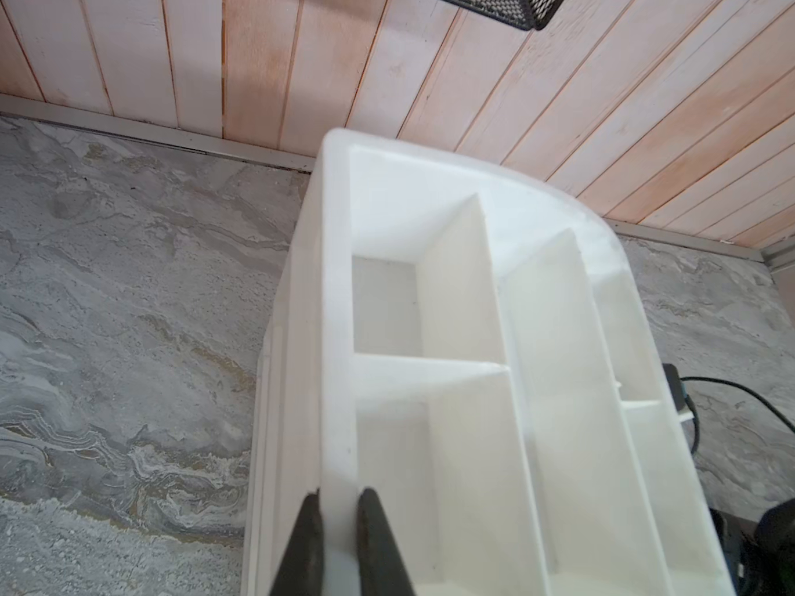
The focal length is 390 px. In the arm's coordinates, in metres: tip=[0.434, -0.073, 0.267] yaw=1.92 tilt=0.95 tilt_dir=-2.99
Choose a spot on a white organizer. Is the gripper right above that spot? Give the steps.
White organizer: pixel (461, 378)
Going straight down, the gripper lands at: (260, 497)
Offset right in the picture ≈ 0.058 m
Offset up in the picture ≈ 0.040 m
Picture right, in the arm's axes = (cos(yaw), sin(yaw)) = (cos(1.92), sin(1.92)) = (-0.342, 0.940)
Picture up, in the arm's axes = (-sin(yaw), cos(yaw)) = (-0.940, -0.342)
Move = offset right × picture right + offset up × picture up = 0.058 × (-0.342, 0.940) + 0.040 × (-0.940, -0.342) = (-0.057, 0.041) m
Goal = tip + move = (0.434, -0.073) + (-0.057, 0.041) = (0.377, -0.032) m
Distance to move = √((-0.057)² + 0.041²) = 0.070 m
Lined up (within 0.02 m)? 0.070 ≥ 0.02, so no
